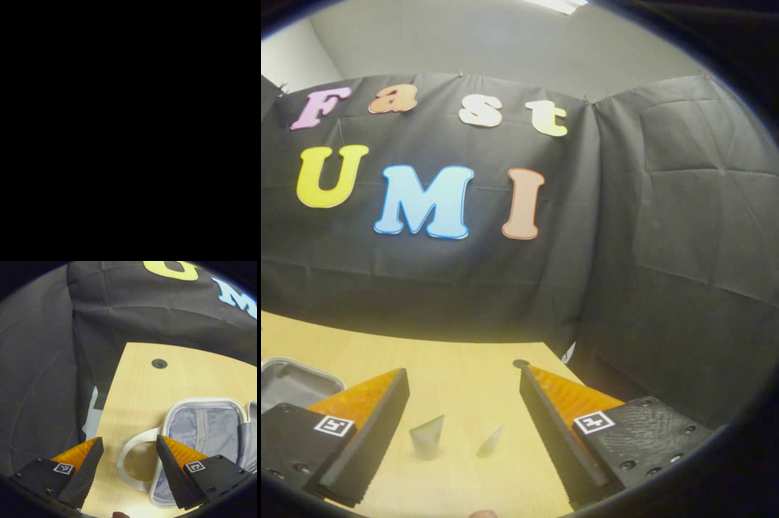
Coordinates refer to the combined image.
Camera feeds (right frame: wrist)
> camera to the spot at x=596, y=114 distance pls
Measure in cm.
99.5 centimeters
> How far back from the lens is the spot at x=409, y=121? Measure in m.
0.749 meters
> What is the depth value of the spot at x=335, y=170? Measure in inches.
26.3 inches
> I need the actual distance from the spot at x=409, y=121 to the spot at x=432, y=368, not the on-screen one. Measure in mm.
1072 millimeters
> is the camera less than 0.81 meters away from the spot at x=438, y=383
yep
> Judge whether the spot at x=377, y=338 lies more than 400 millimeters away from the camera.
yep
